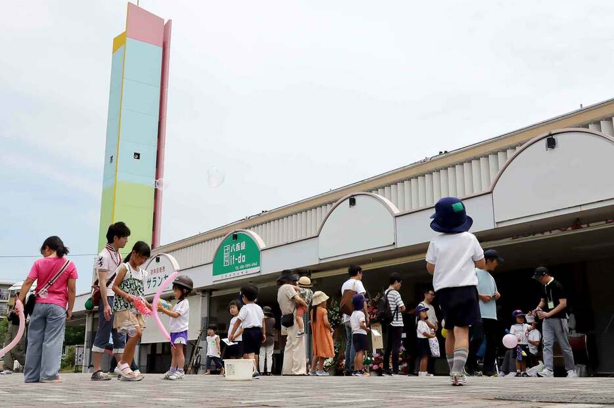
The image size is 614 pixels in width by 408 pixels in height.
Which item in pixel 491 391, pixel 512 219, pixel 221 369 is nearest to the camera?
pixel 491 391

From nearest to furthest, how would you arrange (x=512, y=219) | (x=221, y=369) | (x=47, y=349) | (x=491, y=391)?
(x=491, y=391)
(x=47, y=349)
(x=512, y=219)
(x=221, y=369)

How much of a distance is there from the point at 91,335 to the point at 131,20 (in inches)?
685

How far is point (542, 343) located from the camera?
432 inches

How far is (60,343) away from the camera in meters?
6.47

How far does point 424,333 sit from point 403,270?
16.8ft

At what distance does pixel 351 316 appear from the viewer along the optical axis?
30.2 feet

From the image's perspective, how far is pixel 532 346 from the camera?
35.0 feet

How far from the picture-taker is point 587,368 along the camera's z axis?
1248cm

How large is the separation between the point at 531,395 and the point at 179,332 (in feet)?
16.7

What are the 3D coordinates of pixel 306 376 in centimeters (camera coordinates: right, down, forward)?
(-2, 283, 988)

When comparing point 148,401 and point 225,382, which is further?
point 225,382

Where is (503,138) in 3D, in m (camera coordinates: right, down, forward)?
(3.87, -1.29, 11.85)

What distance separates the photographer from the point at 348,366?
966cm

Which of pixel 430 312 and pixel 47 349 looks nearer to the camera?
pixel 47 349

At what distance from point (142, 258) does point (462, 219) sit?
3.50m

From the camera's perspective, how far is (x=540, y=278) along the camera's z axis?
834cm

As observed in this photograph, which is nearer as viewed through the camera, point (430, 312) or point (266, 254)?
point (430, 312)

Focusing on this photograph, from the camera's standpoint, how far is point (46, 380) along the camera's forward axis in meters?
6.38

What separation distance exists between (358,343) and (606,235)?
17.4 ft

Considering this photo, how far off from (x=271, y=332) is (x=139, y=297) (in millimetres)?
6644

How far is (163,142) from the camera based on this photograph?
106ft

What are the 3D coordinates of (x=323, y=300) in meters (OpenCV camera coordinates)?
(0.26, 1.58, 9.85)
